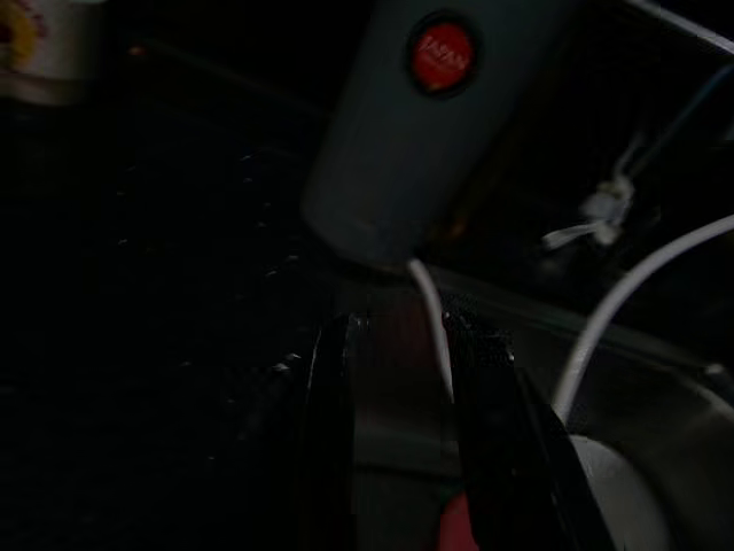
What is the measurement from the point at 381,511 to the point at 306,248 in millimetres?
274

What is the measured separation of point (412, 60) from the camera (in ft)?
0.93

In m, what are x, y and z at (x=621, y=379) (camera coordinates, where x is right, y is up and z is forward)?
(0.280, -0.121, 0.526)

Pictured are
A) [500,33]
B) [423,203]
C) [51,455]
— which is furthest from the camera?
[423,203]

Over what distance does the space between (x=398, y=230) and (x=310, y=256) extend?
0.229 feet

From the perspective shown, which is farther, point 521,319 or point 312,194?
point 521,319

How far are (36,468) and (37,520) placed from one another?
18mm

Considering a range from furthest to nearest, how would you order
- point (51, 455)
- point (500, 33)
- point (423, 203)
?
point (423, 203) → point (500, 33) → point (51, 455)

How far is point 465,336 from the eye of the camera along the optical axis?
89mm

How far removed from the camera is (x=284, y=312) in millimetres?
280

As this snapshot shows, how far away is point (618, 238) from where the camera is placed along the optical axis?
0.45m

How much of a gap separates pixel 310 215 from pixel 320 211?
1.3 cm

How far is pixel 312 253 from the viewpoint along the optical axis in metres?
0.34

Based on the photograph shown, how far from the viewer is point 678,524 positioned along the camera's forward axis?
0.54m

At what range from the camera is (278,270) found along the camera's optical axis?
309 mm

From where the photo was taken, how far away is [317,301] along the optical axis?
1.002ft

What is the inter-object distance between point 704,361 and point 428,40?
0.52 m

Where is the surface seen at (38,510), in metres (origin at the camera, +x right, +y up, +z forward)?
(-0.109, -0.078, 0.153)

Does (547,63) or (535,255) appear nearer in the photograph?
(547,63)

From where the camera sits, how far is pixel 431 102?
0.29 m

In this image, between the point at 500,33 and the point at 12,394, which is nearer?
the point at 12,394

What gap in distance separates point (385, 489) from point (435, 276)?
0.22 m

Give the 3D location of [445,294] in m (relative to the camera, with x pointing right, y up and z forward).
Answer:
(0.067, -0.020, 0.432)
